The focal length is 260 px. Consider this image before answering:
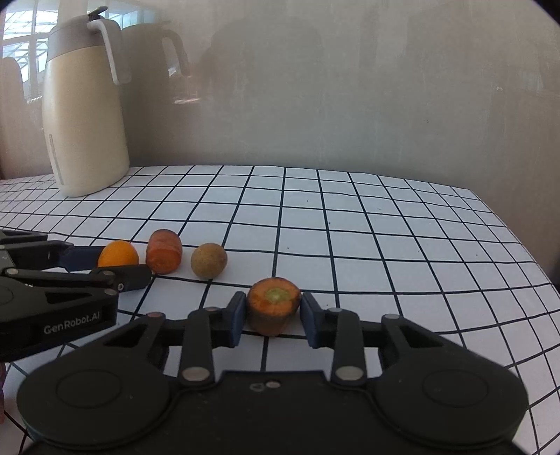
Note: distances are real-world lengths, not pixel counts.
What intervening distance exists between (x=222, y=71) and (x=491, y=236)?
17.42 inches

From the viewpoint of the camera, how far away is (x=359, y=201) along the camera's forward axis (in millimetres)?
306

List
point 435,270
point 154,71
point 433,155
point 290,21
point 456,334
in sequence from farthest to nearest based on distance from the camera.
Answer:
point 433,155 → point 154,71 → point 290,21 → point 435,270 → point 456,334

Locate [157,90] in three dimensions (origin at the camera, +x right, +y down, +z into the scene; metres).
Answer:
(-0.189, -0.240, 0.346)

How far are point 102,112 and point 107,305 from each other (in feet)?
1.000

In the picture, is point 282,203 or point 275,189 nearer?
point 282,203

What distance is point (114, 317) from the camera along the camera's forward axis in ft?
0.373

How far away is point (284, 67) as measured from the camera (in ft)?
1.051

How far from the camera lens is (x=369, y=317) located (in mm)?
168

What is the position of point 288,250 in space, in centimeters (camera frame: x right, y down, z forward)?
(1.3, 1.1, 22.8)

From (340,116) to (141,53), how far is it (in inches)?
13.40

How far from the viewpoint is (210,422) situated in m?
0.042

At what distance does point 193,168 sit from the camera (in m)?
0.381

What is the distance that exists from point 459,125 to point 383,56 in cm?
17.4

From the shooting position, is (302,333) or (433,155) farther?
(433,155)

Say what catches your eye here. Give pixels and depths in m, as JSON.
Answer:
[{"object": "carrot stub", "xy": [273, 305], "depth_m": 0.130}, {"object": "small fruit", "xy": [209, 260], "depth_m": 0.184}]

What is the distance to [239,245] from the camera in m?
0.231

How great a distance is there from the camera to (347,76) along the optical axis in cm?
31.8
